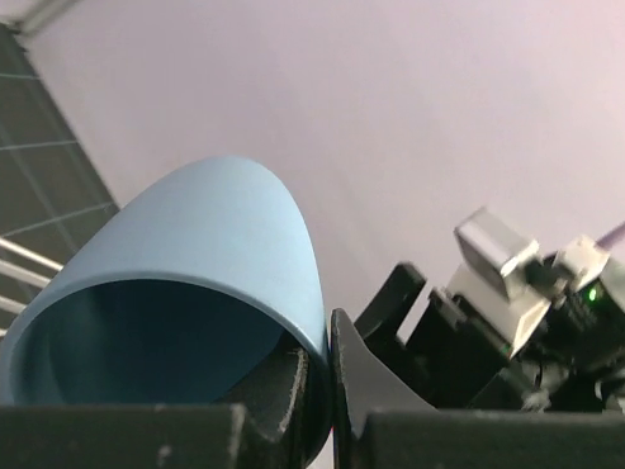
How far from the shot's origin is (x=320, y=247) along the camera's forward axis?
833 mm

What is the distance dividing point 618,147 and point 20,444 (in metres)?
0.825

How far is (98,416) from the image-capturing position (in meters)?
0.034

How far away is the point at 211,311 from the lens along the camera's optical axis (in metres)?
0.174

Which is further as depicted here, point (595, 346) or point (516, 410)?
point (595, 346)

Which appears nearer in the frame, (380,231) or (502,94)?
(502,94)

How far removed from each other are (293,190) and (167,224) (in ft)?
2.309

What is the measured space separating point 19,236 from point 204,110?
1.098 ft

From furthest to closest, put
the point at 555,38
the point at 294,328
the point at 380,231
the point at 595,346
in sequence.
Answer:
the point at 380,231 > the point at 555,38 > the point at 595,346 > the point at 294,328

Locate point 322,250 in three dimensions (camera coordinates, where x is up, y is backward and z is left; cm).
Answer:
(-2.7, -83.3, -1.7)

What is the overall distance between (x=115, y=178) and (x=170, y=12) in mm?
275

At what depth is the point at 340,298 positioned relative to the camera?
2.794 ft

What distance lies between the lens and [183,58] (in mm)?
793

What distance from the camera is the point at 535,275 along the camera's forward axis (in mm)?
252

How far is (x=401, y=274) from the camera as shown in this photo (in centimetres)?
30.5

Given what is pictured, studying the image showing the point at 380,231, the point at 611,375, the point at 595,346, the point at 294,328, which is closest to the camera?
the point at 294,328

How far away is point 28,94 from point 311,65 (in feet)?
1.368

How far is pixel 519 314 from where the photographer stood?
0.265 metres

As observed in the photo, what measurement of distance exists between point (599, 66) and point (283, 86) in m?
0.452

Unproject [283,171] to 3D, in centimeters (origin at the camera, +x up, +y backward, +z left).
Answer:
(10.1, -81.1, 4.7)

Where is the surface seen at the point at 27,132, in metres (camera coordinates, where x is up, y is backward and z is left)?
(0.142, -0.706, 0.397)

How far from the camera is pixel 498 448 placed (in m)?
0.031

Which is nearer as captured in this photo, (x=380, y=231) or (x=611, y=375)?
(x=611, y=375)
